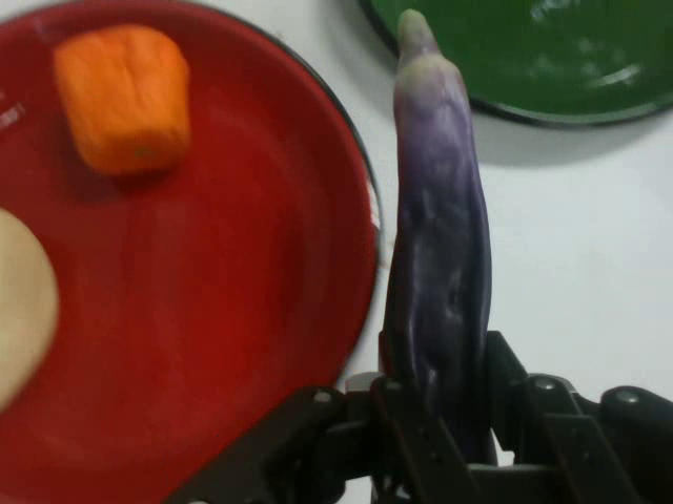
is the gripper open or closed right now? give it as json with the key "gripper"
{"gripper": "closed"}

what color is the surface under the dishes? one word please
white

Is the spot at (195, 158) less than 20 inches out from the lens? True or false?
True.

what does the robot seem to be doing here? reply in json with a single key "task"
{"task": "moving a vegetable between dishes"}

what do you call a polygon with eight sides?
an octagon

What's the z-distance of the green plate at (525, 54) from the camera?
It's 13.2 inches away.

